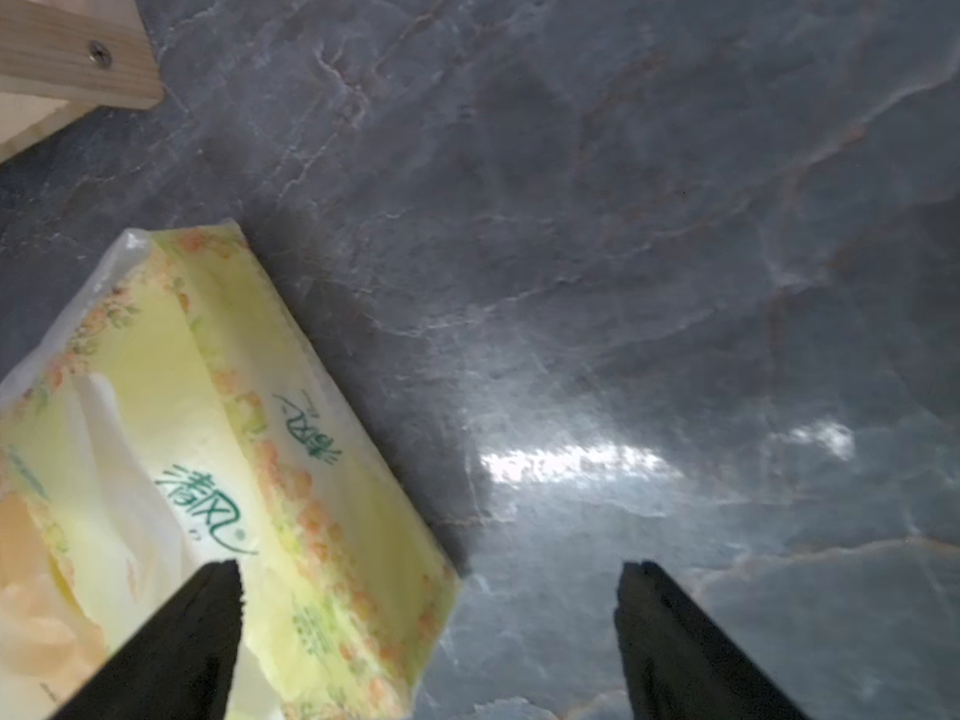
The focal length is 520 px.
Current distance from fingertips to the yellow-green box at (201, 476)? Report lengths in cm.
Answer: Approx. 6.8cm.
